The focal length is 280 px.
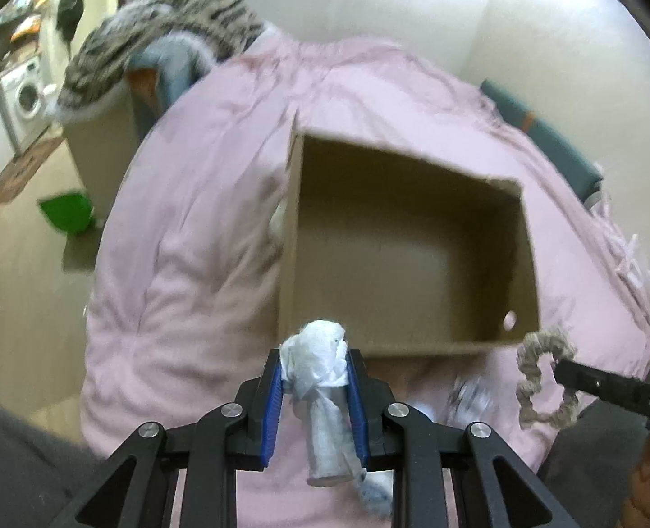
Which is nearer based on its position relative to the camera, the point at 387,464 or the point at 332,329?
the point at 387,464

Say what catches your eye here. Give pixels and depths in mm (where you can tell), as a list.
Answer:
- white rolled cloth (320, 384): 96 mm
- green bin (67, 210)
- pink bedspread (191, 230): 307 mm
- washing machine (27, 97)

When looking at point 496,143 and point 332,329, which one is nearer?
point 332,329

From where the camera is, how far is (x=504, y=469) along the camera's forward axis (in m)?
0.046

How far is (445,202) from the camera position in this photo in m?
0.319

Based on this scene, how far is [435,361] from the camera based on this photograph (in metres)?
0.285

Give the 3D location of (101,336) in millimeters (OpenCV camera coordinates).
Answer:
(-246, 75, 225)

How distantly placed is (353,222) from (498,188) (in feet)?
0.600

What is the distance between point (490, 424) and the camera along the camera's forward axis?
23.9cm

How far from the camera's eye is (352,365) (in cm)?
10.2

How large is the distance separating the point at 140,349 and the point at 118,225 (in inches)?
6.18

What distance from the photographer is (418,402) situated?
0.824ft

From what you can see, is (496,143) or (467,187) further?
(496,143)

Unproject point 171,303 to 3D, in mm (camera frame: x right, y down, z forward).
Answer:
(-162, 40, 261)

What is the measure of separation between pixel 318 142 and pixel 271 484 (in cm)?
30.4

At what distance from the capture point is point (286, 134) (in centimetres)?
48.8

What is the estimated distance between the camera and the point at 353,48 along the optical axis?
3.565ft

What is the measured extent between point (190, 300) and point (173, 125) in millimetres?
292
